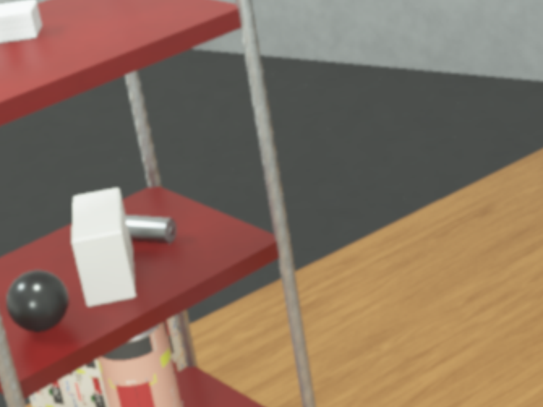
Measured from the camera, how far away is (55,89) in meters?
0.71

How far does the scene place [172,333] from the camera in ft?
3.87

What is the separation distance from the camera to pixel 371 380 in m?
1.31

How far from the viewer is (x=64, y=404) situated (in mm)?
1224

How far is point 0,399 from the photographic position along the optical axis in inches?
109.77
